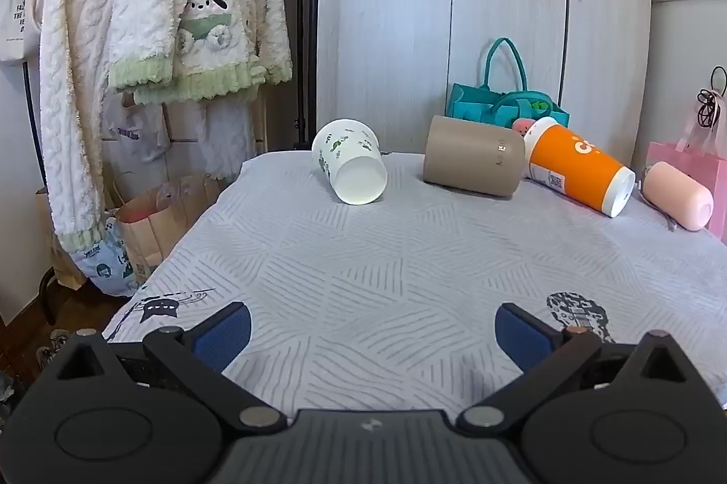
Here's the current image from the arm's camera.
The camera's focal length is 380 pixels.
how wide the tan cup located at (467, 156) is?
about 7.3 cm

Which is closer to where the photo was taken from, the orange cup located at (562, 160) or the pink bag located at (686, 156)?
the orange cup

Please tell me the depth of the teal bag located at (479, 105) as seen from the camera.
about 79.2 cm

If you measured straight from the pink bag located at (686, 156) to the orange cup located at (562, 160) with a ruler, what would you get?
about 70.1 cm

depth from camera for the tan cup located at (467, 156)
about 37.4 cm

